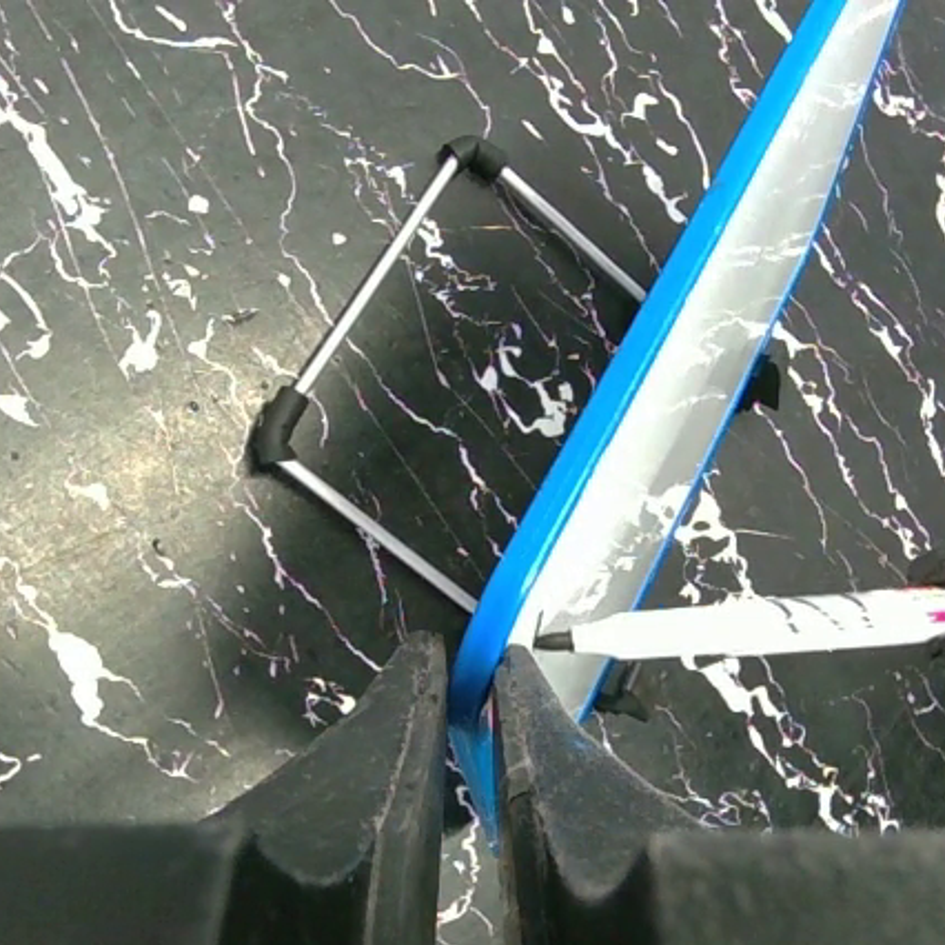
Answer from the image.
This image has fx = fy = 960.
Query: is the gripper right of the marker near (901, 615)
Reply YES or NO.
Result: NO
Query: How much further along its pointing direction must the tool tip go to reach the level of the marker near (901, 615)? A rough figure will do. Tell me briefly.
Result: Close to 18 mm.
